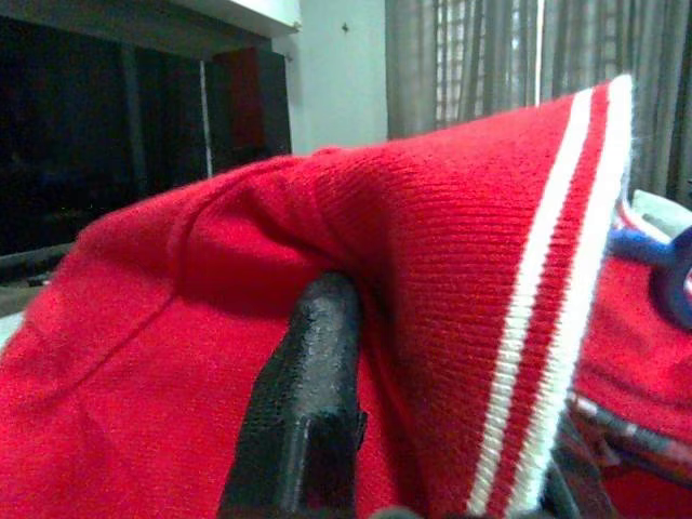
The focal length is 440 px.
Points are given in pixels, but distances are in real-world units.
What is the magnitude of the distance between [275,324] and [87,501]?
0.054 metres

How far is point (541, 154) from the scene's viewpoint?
67 mm

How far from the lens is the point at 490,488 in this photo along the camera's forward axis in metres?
0.061

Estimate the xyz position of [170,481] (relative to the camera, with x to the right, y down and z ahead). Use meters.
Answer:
(-0.039, 0.048, 0.096)

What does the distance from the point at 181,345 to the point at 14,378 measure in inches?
1.63

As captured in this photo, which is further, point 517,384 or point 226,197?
point 226,197

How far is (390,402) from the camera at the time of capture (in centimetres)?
8.2

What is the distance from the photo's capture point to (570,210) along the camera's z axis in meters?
0.063

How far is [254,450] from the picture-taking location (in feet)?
0.199

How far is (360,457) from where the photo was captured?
0.081m

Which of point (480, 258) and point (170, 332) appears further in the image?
point (170, 332)

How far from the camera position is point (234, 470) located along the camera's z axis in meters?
0.062

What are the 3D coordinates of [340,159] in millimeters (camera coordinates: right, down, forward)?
(-2, -21, 92)

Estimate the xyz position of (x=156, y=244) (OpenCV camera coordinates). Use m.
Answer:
(-0.051, -0.004, 0.115)

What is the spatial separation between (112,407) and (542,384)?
9.4cm

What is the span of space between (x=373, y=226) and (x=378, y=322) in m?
0.019

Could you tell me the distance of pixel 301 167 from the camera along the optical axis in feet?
0.332

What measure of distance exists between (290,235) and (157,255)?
3.8 cm

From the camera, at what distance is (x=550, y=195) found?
64 millimetres
